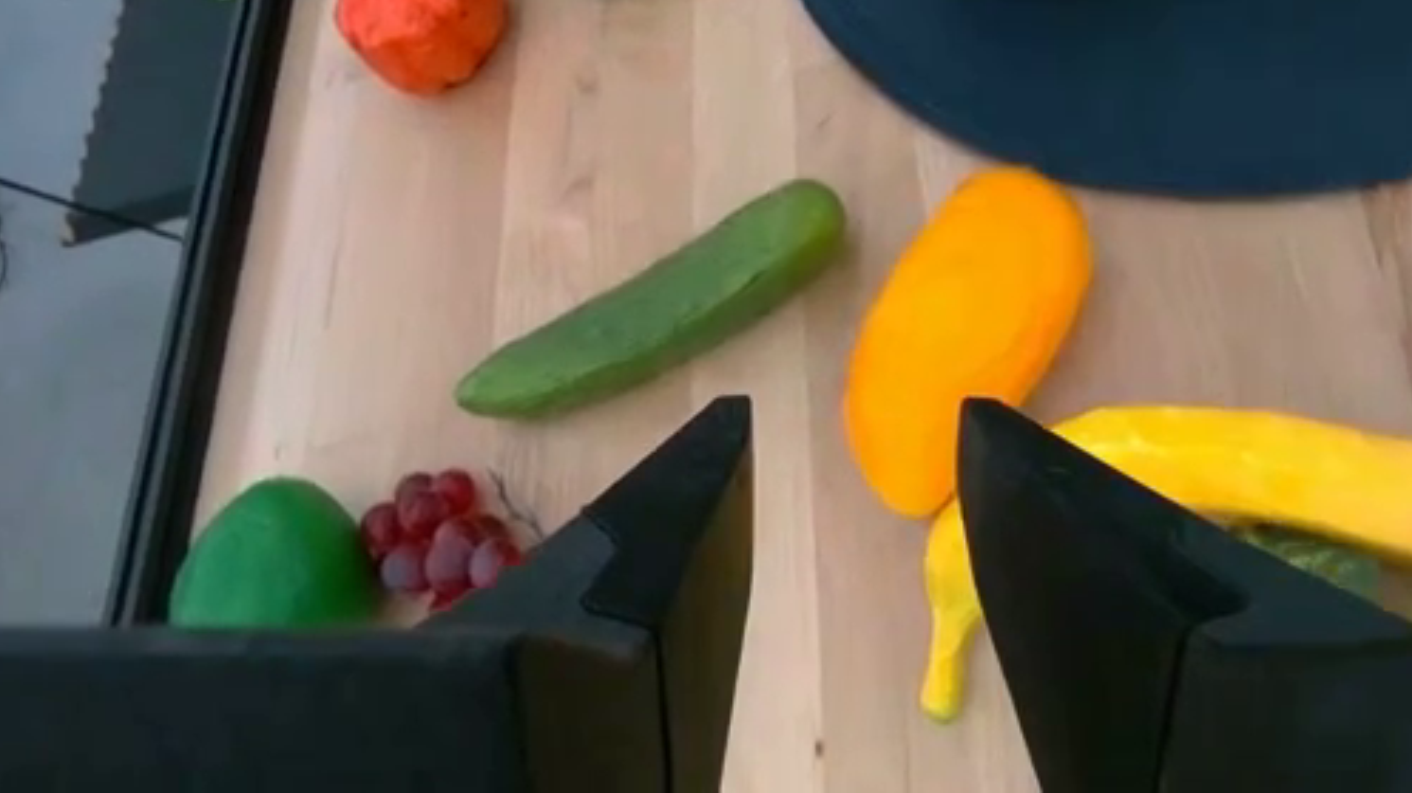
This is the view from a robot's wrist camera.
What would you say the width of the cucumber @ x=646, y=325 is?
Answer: 35 mm
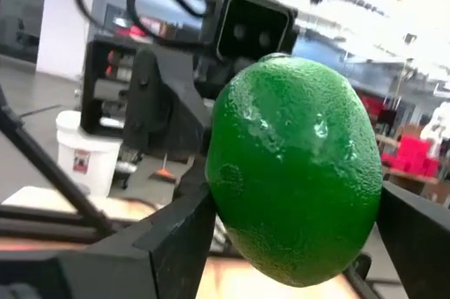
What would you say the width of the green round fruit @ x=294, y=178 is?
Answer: 55 mm
